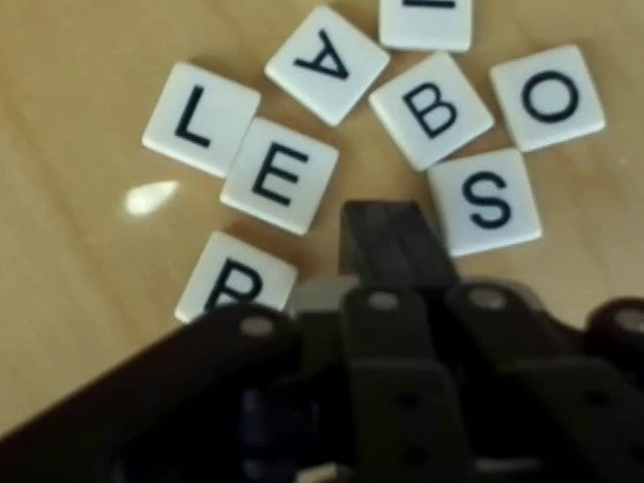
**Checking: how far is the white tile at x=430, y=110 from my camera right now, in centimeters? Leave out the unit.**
18.2

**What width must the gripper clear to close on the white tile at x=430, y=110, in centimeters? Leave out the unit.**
1.9

